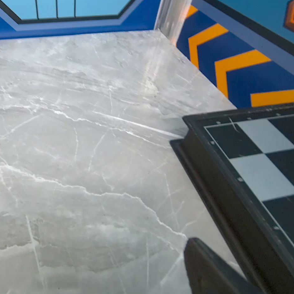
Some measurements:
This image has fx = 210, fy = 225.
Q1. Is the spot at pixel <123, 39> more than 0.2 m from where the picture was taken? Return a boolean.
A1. true

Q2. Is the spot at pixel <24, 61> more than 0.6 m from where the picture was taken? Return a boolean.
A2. false

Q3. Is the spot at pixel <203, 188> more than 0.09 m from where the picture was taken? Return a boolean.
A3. true

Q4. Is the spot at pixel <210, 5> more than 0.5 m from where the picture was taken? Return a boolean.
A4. false

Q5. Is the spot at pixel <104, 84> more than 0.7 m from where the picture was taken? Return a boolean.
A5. false

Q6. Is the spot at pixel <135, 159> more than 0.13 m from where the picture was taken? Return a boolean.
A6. true

